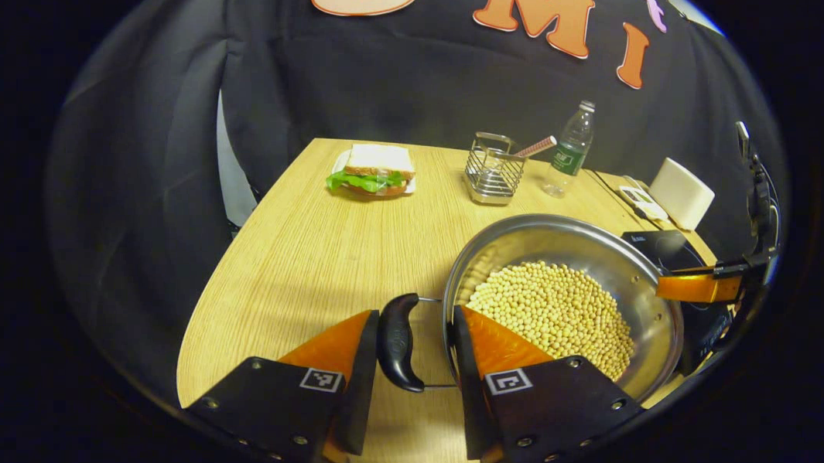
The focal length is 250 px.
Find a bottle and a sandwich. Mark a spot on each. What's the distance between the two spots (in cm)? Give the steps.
Bottle: at (576, 137), depth ≈ 38.4 cm
Sandwich: at (376, 174), depth ≈ 35.7 cm
Difference in the image plane ≈ 37.7 cm
Depth difference = 38.4 - 35.7 = 2.7 cm
Total distance = √(difference in the image plane² + depth difference²) = √(37.7² + 2.7²) = 37.8 cm
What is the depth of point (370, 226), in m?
0.316
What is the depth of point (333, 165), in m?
0.417
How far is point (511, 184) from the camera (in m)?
0.392
